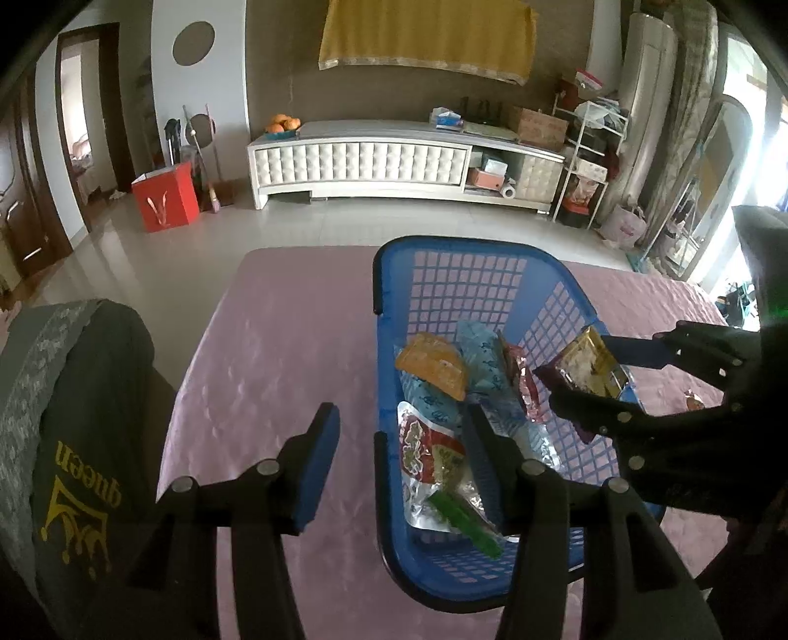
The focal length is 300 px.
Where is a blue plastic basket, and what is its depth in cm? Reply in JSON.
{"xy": [431, 283], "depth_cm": 28.7}
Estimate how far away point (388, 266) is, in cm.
23.4
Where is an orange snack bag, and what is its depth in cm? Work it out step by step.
Position in the image: (431, 358)
Endpoints: (406, 346), (467, 378)
Apparent size = √((467 - 406)² + (378 - 346)²) = 69 px
Actual size ≈ 6.0 cm
Depth = focal length × actual size / apparent size = 300 × 6.0 / 69 = 26.1 cm
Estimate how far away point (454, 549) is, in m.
0.200
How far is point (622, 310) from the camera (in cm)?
42.4
